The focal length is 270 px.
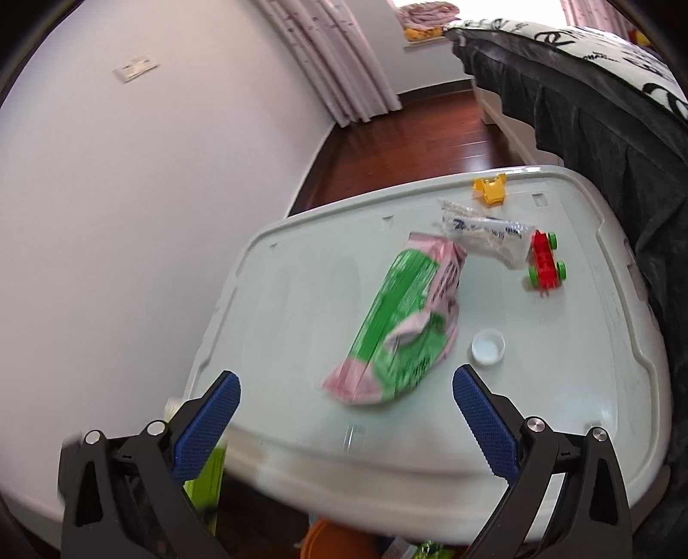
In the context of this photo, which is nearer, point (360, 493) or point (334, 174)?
point (360, 493)

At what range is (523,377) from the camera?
0.19 metres

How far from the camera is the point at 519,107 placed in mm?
403

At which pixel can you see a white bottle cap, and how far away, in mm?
(487, 345), 226 mm

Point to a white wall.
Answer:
[128,171]

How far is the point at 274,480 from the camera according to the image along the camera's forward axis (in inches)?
9.39

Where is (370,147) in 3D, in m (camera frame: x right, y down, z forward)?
(0.144, -0.890, 1.377)

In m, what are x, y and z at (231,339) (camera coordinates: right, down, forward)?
(-0.192, 0.071, 0.408)

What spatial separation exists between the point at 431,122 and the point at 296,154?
0.83 metres

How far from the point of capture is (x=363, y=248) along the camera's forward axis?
0.38 m

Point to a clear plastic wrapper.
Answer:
(486,234)

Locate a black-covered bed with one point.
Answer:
(603, 112)

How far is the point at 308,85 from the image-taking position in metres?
1.38

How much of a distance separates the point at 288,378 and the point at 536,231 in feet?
1.14

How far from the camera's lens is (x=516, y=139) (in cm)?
64.0

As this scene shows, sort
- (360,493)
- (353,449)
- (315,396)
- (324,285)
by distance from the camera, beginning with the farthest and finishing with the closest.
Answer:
1. (324,285)
2. (315,396)
3. (353,449)
4. (360,493)

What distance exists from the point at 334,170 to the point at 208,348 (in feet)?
4.24

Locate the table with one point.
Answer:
[280,300]

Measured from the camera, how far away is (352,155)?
55.42 inches

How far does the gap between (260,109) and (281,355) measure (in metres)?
1.19

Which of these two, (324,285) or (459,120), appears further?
(459,120)

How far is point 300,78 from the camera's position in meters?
1.30
